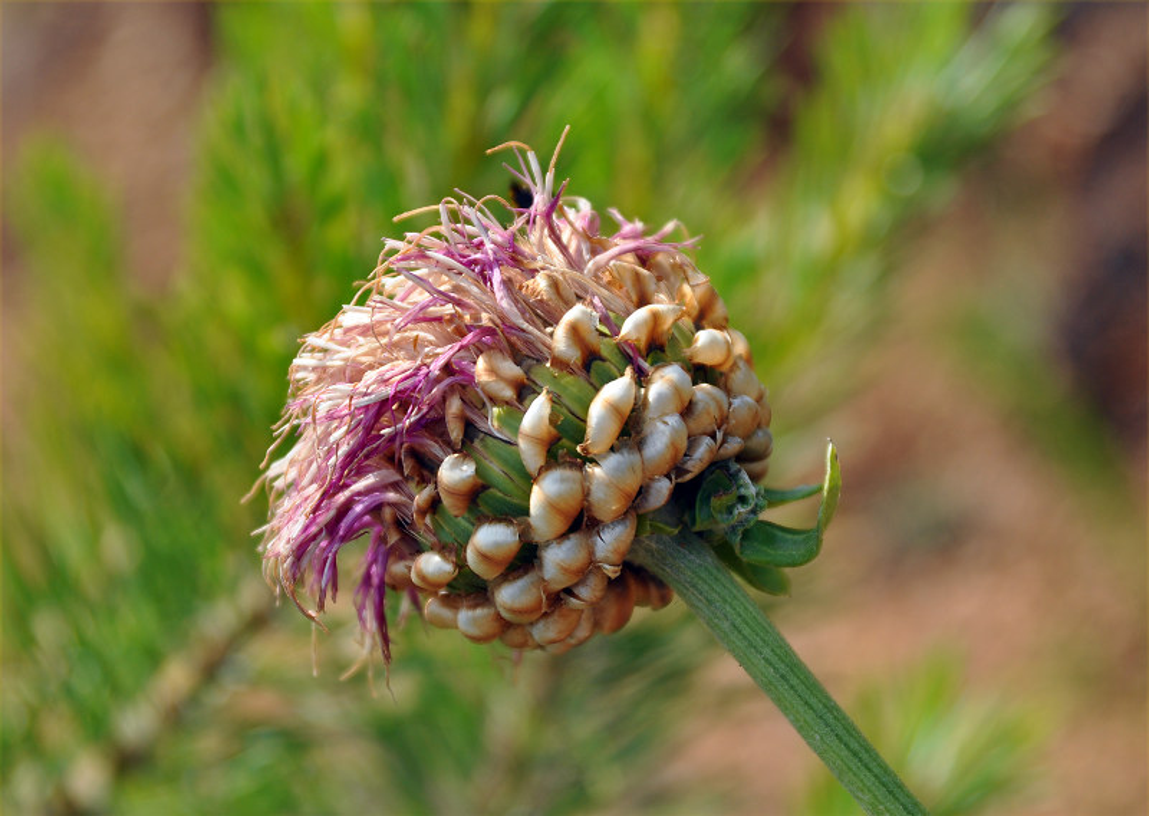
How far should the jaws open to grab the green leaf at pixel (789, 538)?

About 5 mm.

